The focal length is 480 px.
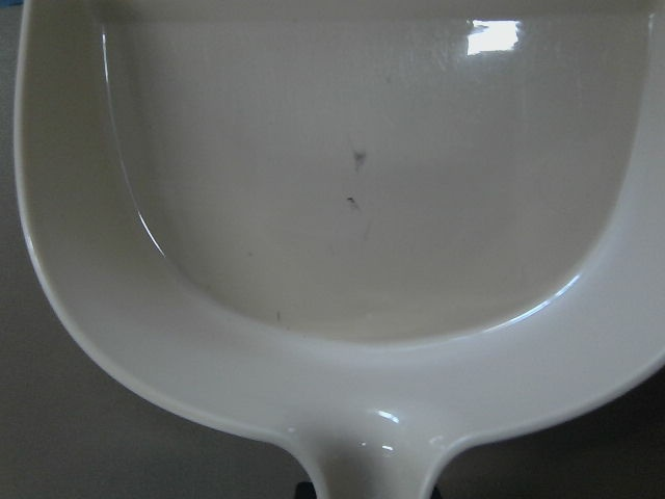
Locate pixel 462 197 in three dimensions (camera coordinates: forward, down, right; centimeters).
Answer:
(18.9, -2.2, 5.1)

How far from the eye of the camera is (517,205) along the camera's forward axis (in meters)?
0.19

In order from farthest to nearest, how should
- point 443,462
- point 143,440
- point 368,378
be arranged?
point 143,440 > point 368,378 > point 443,462

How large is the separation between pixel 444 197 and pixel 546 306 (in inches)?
2.27

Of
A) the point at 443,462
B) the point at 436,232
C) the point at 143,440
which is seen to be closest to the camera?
the point at 443,462

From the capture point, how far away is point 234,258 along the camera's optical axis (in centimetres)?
19.8

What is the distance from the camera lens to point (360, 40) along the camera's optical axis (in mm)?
190

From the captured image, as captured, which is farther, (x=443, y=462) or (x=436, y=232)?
(x=436, y=232)

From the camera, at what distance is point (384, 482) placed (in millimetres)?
139

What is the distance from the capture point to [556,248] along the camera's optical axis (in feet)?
0.62

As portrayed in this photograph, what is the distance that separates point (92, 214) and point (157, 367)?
6.9 centimetres

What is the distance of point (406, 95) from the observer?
0.621 ft

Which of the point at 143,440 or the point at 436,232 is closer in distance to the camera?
the point at 436,232

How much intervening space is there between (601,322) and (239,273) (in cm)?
13.5

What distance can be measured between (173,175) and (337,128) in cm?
7.0

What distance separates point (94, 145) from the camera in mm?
193

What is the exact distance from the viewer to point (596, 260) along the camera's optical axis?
18.5cm

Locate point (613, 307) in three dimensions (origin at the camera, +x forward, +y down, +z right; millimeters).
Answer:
(168, 19, 98)

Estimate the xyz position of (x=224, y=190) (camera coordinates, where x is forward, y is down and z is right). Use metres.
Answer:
(0.197, -0.025, -0.044)

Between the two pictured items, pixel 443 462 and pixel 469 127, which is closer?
pixel 443 462

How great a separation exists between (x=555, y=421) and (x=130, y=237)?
0.547 ft

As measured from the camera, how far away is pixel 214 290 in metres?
0.20
